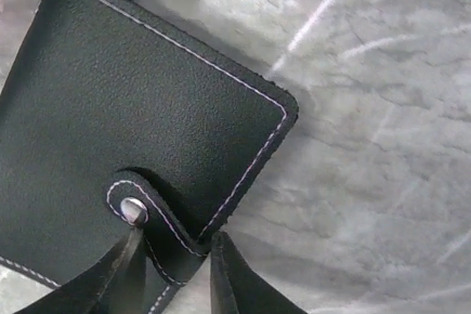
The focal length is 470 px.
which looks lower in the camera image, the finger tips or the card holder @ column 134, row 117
the finger tips

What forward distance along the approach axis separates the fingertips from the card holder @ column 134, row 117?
0.019 m

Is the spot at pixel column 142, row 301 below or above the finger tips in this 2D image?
below

